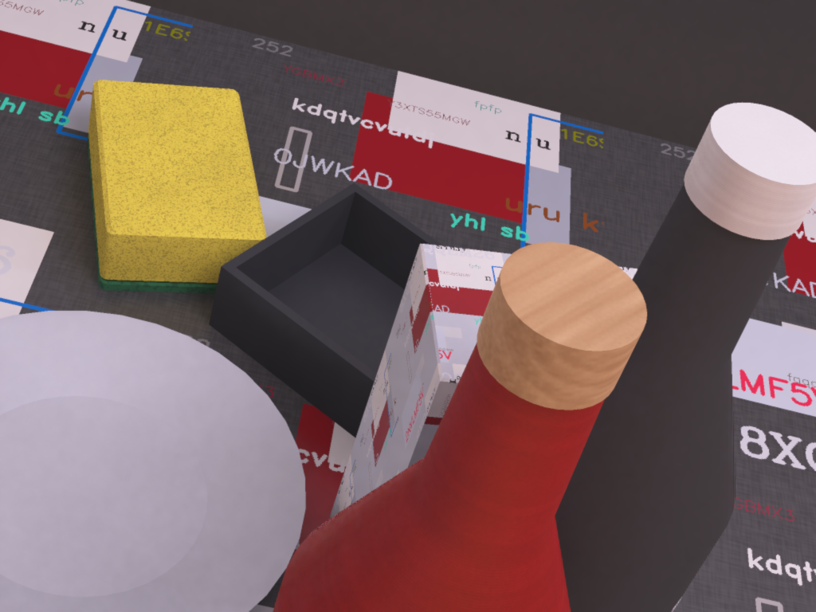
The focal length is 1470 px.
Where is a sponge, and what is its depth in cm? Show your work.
Position in the image: (169, 186)
Endpoints: (91, 191), (255, 178)
Size in the image = √((255 - 91)² + (191 - 178)²) = 165 px
Real size ≈ 7.9 cm
Distance from the camera = focal length · real size / size in the image = 1470 · 7.9 / 165 = 70.4 cm
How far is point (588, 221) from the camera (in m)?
0.803
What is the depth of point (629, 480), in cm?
38.4
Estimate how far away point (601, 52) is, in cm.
95.9
